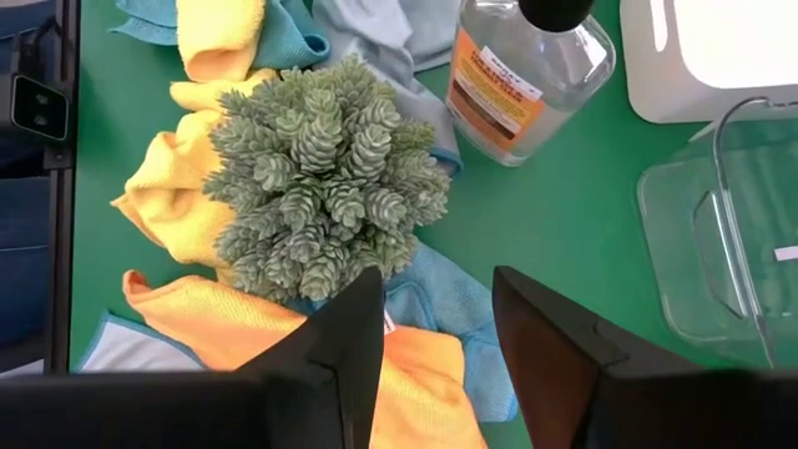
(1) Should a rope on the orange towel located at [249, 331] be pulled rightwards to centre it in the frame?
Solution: yes
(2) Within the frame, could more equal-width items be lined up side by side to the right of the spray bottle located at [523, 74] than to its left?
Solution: no
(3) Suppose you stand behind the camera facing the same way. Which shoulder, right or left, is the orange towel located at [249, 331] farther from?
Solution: right
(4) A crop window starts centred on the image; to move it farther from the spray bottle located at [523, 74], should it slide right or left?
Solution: left
